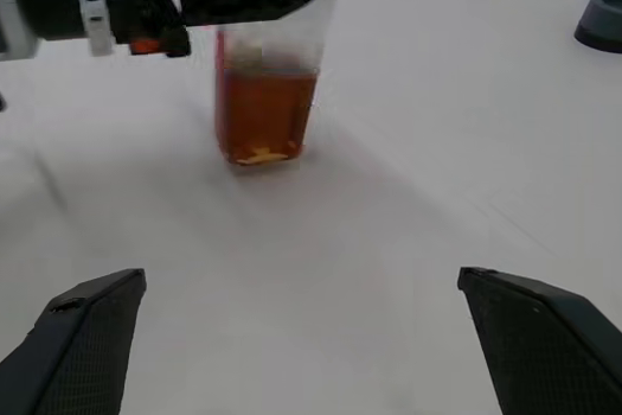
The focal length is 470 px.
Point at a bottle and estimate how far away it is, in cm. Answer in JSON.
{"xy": [268, 61], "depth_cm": 26.3}
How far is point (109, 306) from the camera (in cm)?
8.3
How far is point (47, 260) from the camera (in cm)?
26.9
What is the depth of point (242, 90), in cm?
27.7
